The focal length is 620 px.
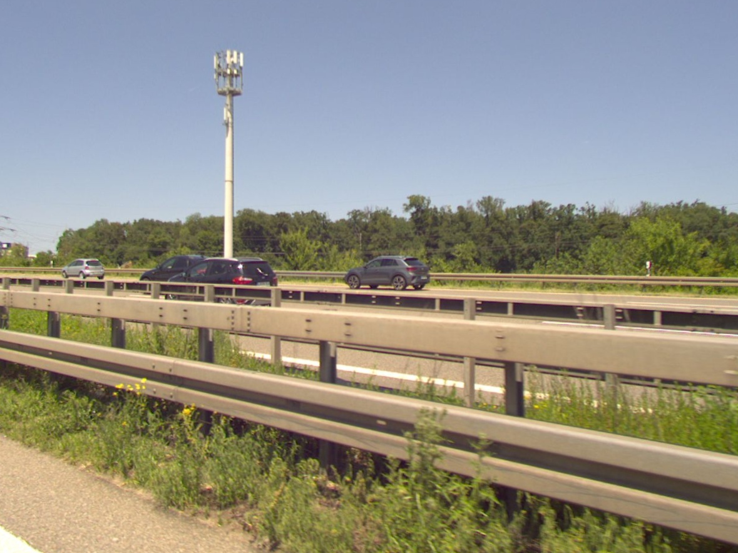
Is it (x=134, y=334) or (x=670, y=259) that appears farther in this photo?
(x=670, y=259)

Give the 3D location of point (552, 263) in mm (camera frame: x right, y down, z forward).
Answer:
(9948, -716, 35039)

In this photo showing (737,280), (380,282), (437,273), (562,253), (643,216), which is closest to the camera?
(737,280)

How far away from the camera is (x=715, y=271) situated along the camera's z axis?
89.5 ft

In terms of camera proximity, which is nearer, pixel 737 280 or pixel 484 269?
pixel 737 280

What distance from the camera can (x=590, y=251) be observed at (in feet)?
109

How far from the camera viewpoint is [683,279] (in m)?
24.5

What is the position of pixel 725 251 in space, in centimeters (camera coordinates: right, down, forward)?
(1552, -113, 2863)

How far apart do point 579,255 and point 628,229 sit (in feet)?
9.32

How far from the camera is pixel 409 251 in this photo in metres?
37.1

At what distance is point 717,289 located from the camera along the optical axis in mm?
27557

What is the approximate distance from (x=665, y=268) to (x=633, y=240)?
3.94 m

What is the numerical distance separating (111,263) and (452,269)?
1074 inches

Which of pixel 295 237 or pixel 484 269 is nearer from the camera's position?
pixel 484 269

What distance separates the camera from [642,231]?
3225cm

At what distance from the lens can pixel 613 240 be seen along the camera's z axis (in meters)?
32.5

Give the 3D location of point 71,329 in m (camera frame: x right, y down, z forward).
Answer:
(-4.79, 0.84, 9.74)

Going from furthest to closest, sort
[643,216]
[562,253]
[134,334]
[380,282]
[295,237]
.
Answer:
[295,237]
[562,253]
[643,216]
[380,282]
[134,334]

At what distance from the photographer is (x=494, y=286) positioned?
29.4 meters

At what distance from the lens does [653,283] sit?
25.2 meters

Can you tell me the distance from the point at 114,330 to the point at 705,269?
84.8ft

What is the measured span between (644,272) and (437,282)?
970 centimetres

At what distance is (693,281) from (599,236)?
8.45 meters
